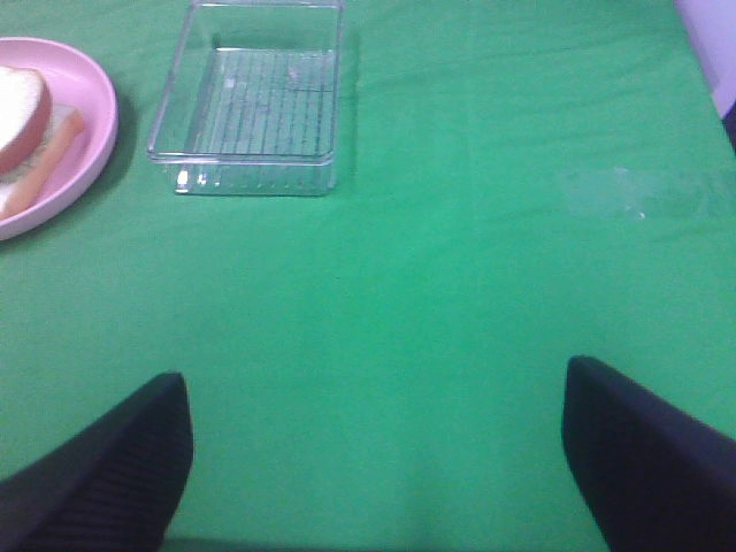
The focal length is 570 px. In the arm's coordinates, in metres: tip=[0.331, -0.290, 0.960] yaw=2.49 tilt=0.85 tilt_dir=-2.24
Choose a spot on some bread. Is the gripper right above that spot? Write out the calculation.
Bread: at (21, 183)
Where the gripper would land: (350, 504)
Gap right in the picture: about -0.238 m
Gap up in the picture: about 0.213 m
Picture right, in the arm's axes = (cos(yaw), sin(yaw)) = (cos(2.49), sin(2.49)) = (-0.795, 0.606)
Picture up, in the arm's axes = (-sin(yaw), cos(yaw)) = (-0.606, -0.795)
Move = gap right * picture right + gap up * picture up = -0.238 * (-0.795, 0.606) + 0.213 * (-0.606, -0.795) = (0.060, -0.314) m
Target = tip + move = (0.331, -0.290) + (0.060, -0.314) = (0.391, -0.604) m
Distance to move = sqrt(0.060^2 + (-0.314)^2) = 0.320 m
Lined up (within 0.02 m)? 0.320 >= 0.02, so no
